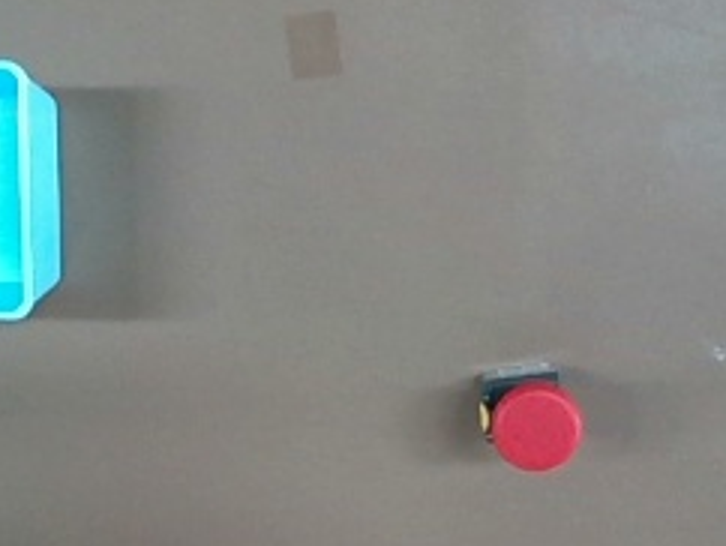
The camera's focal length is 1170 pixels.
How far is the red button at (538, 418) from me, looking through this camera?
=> 50.1 cm
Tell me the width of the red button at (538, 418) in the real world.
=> 3.7 cm
